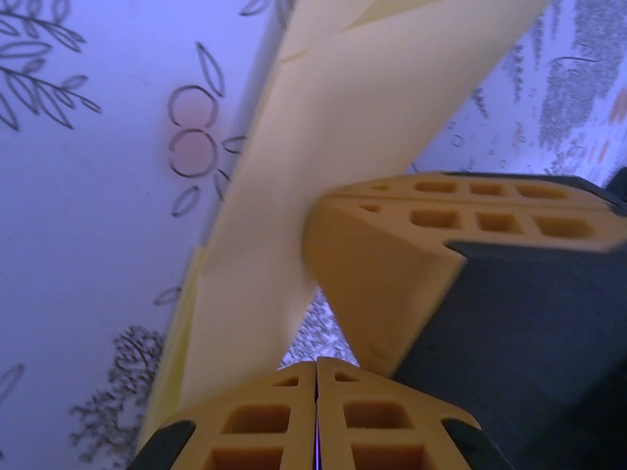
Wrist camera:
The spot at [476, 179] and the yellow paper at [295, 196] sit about 48 mm from each other.
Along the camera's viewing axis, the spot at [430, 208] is 84 mm out.
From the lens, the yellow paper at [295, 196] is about 90 mm away.
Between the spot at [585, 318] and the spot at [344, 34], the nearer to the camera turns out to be the spot at [585, 318].
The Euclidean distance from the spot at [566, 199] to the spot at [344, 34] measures 62 mm.
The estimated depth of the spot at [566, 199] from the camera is 86 mm.
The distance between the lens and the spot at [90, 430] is 74 mm.
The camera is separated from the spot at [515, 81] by 159 mm.
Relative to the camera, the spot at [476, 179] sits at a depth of 99 mm.
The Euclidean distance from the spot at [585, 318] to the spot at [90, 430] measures 91 mm.
